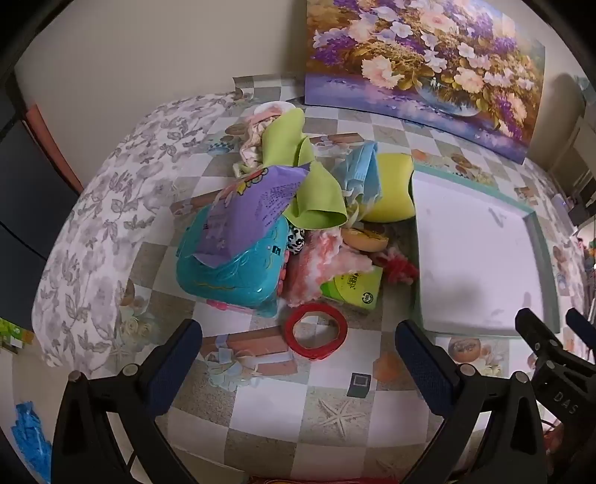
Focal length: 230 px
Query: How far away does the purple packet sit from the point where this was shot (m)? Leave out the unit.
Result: 0.13
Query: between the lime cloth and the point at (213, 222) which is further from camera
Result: lime cloth
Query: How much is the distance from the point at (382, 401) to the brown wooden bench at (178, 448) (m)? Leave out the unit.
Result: can't see any brown wooden bench
